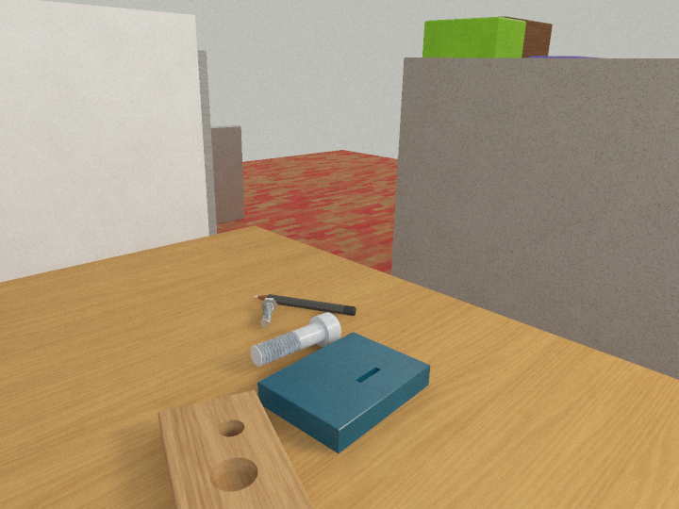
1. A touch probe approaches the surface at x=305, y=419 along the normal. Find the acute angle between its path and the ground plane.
Roughly 0 deg
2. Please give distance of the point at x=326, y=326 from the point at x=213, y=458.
Roughly 15.2cm
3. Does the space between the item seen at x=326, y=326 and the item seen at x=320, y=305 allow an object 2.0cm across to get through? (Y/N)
Y
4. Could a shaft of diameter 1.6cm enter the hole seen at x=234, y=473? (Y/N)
Y
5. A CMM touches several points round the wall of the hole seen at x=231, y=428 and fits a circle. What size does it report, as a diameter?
Roughly 1.5cm
